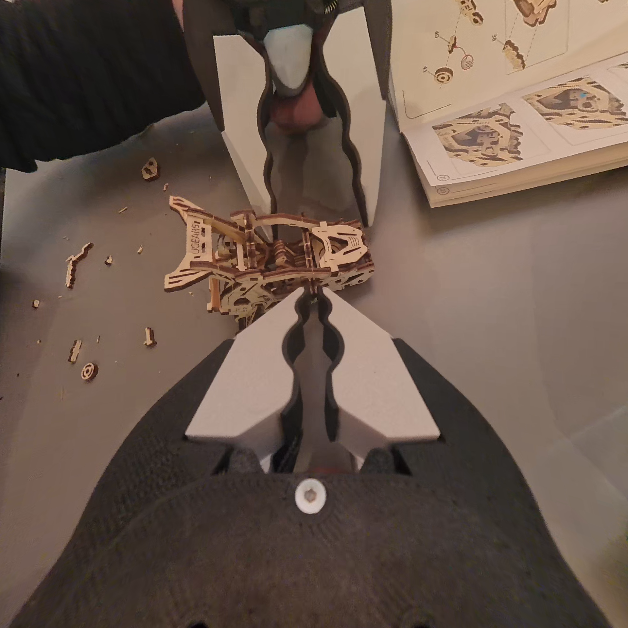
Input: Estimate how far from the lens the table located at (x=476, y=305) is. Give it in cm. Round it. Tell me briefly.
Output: 14 cm from the camera.
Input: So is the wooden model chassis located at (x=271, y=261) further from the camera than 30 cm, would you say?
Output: No.
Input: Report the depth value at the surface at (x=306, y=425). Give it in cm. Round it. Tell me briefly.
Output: 15 cm.
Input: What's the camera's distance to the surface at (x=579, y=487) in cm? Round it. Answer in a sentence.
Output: The surface at (x=579, y=487) sits about 11 cm away.
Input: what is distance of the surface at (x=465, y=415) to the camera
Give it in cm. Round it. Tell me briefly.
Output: Somewhere near 7 cm.
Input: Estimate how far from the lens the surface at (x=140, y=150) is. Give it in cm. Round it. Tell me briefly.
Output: About 31 cm.
